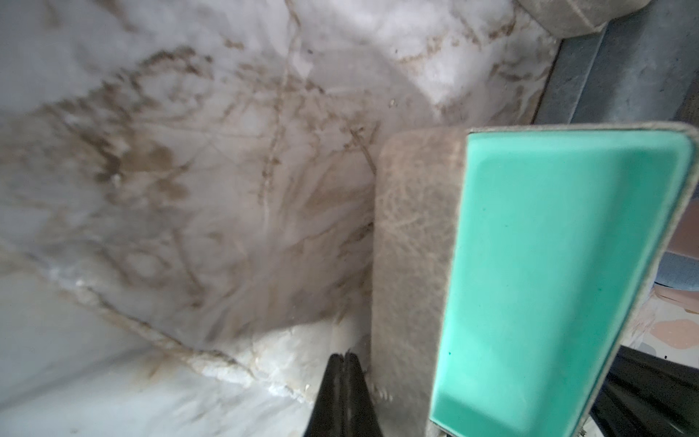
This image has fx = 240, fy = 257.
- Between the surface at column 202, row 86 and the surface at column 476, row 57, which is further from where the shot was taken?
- the surface at column 476, row 57
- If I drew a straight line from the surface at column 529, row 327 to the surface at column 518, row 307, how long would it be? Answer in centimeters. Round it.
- ~1 cm
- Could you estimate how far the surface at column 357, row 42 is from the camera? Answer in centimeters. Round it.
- ~8 cm
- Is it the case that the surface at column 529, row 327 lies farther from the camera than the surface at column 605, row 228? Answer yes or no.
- yes
